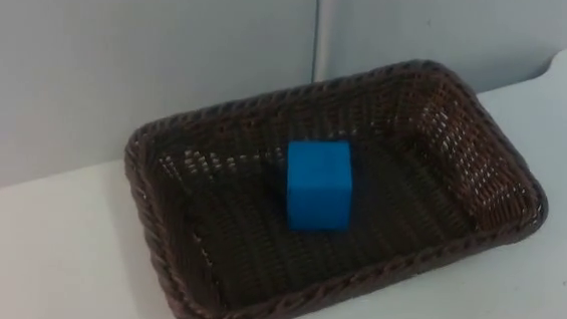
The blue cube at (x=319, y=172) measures 48 mm across.
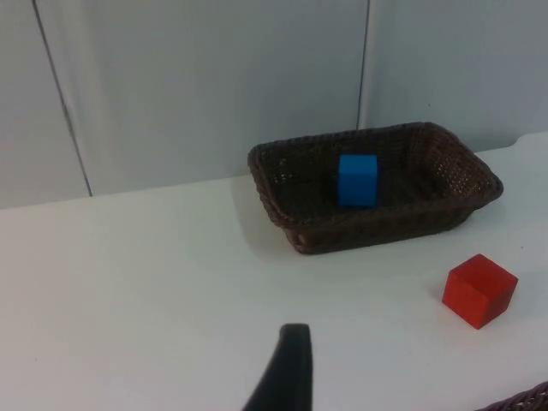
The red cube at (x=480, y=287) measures 73 mm across.
